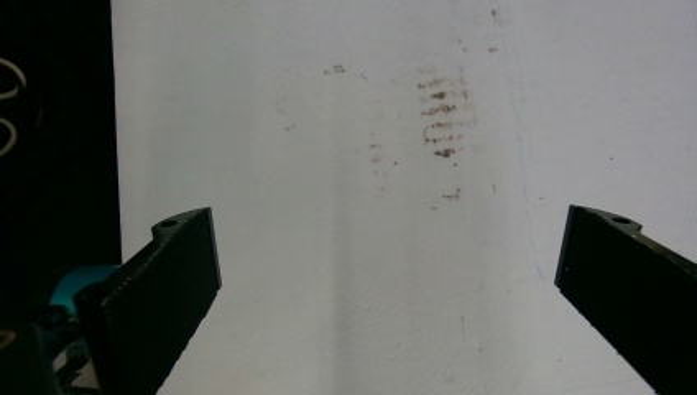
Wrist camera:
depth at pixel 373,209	267 millimeters
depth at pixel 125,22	262 millimeters
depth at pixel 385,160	271 millimeters
